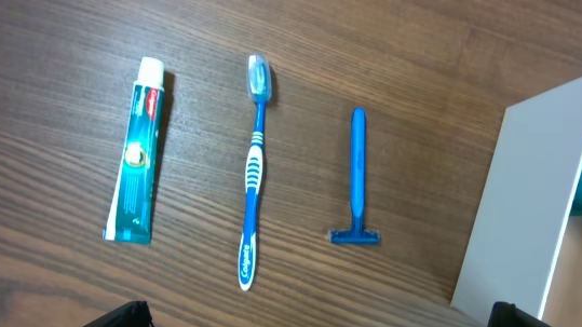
Suppose someone exchanges the positions of the blue razor at pixel [355, 177] and the blue toothbrush at pixel [254, 172]; where would the blue razor at pixel [355, 177] sit relative to the blue toothbrush at pixel [254, 172] in the photo, left or right? -> left
If the image were flipped so that left becomes right, which side of the blue toothbrush at pixel [254, 172] would the blue razor at pixel [355, 177] be on, right or left? -> left
Would nudging the toothpaste tube at pixel [140, 150] a little to the right in the camera's view make the gap between the toothpaste tube at pixel [140, 150] and the gripper larger or smaller? -> smaller
